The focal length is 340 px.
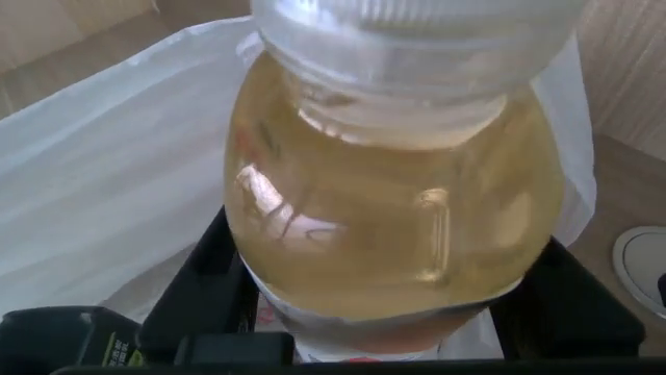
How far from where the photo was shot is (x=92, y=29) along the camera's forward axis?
1.411 ft

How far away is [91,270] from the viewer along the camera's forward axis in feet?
0.677

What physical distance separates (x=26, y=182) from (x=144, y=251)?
70 millimetres

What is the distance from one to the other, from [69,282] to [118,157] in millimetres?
84

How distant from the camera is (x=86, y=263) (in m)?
0.206

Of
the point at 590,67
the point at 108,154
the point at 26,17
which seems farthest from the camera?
the point at 26,17

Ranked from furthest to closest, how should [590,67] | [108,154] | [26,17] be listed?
[26,17] → [590,67] → [108,154]

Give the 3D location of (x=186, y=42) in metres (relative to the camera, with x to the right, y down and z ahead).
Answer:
(-0.087, -0.085, 0.201)

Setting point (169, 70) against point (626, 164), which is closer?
point (169, 70)

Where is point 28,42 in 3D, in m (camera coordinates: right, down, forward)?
(-0.360, -0.170, 0.400)

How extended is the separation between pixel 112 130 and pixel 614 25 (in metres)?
0.309

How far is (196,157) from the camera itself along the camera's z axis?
0.221m

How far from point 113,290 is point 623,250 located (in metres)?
0.327

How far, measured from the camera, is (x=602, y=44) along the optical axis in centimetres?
22.3

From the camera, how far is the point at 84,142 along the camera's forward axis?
7.16 inches

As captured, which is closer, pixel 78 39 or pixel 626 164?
pixel 626 164

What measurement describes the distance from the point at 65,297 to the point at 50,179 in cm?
7.8

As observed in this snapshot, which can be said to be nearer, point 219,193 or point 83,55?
point 219,193

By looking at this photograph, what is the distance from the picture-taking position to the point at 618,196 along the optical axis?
0.818 feet

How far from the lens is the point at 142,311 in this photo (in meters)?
0.209

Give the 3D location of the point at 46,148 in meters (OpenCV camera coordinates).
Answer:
(-0.147, -0.019, 0.173)

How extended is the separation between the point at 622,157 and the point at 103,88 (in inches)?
13.66

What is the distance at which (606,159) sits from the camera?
25.8 cm
